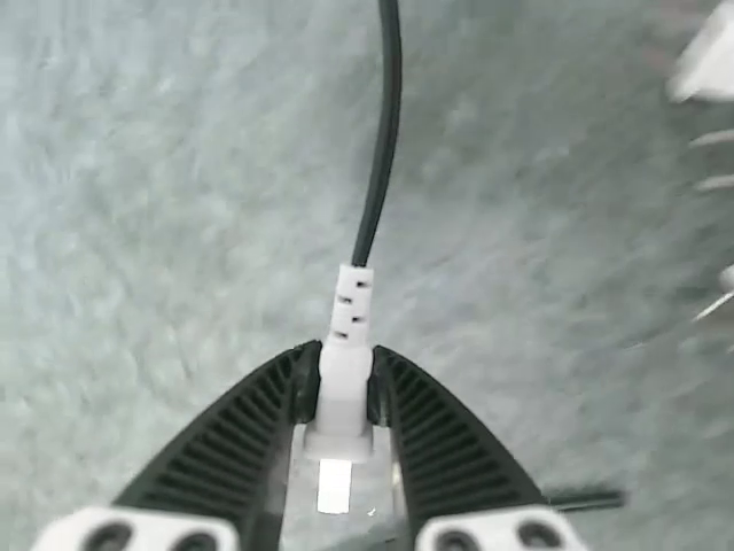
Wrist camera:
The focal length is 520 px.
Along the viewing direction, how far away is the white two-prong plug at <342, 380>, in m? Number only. 0.122
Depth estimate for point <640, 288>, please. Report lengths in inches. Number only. 6.4
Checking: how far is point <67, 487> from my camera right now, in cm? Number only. 24.6
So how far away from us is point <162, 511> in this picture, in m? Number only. 0.077
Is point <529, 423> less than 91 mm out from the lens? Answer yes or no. No
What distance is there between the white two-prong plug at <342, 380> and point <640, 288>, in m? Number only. 0.101
